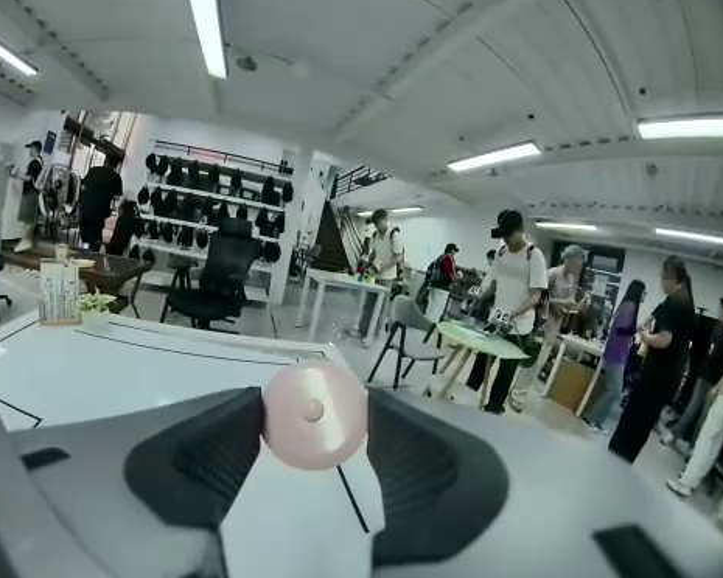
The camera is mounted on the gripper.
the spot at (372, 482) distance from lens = 0.27 metres
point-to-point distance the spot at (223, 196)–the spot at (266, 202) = 0.57 metres
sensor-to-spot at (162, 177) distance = 2.10 metres
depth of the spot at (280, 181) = 2.74 metres
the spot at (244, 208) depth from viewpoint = 2.59 metres
